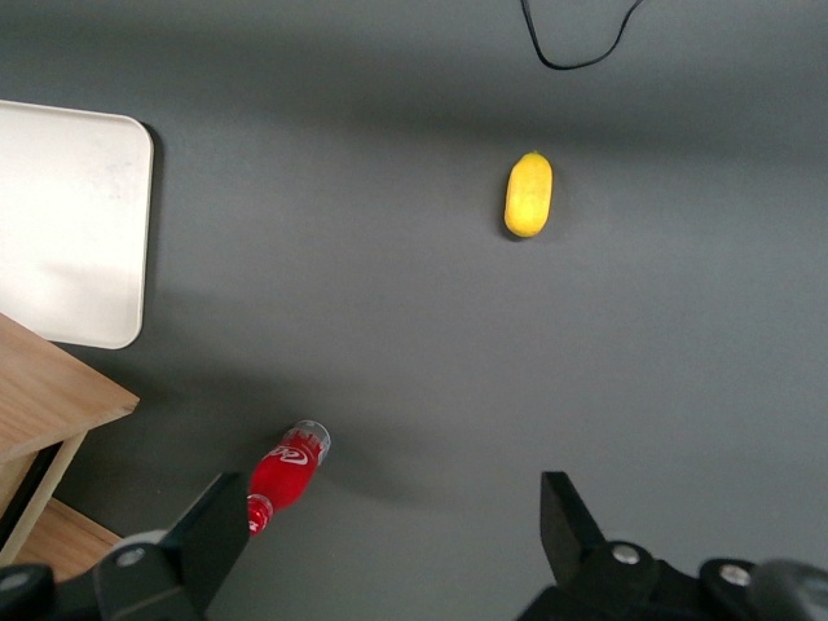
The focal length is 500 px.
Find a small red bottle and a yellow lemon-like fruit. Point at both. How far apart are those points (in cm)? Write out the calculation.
Small red bottle: at (286, 471), depth ≈ 47.9 cm
Yellow lemon-like fruit: at (527, 197), depth ≈ 51.6 cm
Difference across the image ≈ 36.3 cm
Depth difference = 51.6 - 47.9 = 3.7 cm
Total distance = sqrt(difference across the image^2 + depth difference^2) = sqrt(36.3^2 + 3.7^2) = 36.5 cm
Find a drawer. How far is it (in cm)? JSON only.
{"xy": [47, 395], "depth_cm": 36.2}
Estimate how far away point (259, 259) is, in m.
0.580
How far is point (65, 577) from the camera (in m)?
0.537
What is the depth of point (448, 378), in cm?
58.7
